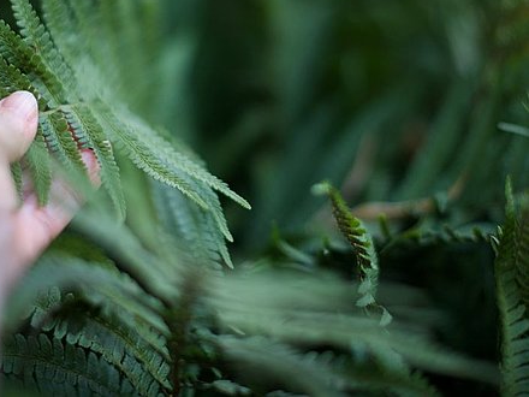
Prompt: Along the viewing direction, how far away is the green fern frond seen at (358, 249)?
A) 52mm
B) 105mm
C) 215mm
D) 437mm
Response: D) 437mm

